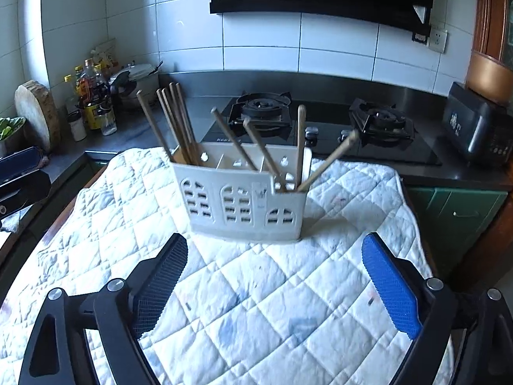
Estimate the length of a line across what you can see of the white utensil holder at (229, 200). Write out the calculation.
Physical span ~ 18.1 cm
Edges: (179, 189), (306, 195)
Span in pixels = sqrt((306 - 179)**2 + (195 - 189)**2) = 127 px
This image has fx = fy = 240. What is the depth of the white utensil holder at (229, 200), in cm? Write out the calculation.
Depth = focal length * physical span / span in pixels = 240 * 18.1 / 127 = 34.2 cm
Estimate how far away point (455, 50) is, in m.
0.774
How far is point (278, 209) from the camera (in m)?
0.337
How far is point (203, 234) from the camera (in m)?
0.385
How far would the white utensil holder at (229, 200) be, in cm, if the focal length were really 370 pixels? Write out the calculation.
Depth = focal length * physical span / span in pixels = 370 * 18.1 / 127 = 52.7 cm
